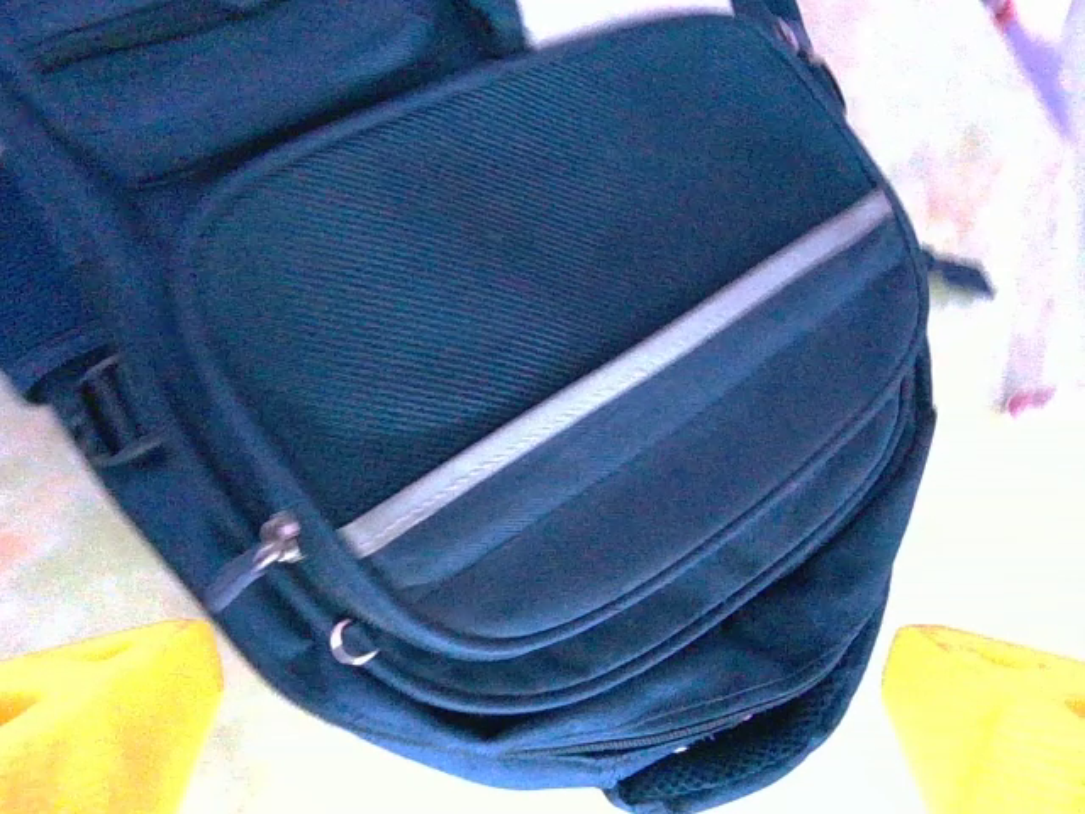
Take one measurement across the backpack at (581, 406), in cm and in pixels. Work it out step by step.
Actual size ≈ 33.0 cm
Opposite edges: (51, 406), (931, 406)
Size in the image = 931 − 51 = 880 px
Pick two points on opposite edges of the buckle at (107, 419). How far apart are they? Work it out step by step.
Actual size ≈ 3.2 cm
Opposite edges: (83, 373), (130, 462)
Size in the image = √((130 − 83)² + (462 − 373)²) = 101 px
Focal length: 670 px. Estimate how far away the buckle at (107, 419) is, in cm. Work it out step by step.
Depth = focal length × actual size / size in the image = 670 × 3.2 / 101 = 21.2 cm
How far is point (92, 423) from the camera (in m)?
0.21
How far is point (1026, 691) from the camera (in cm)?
7.0
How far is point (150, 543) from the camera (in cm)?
21.1
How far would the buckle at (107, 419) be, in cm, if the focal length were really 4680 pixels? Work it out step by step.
Depth = focal length × actual size / size in the image = 4680 × 3.2 / 101 = 148.3 cm
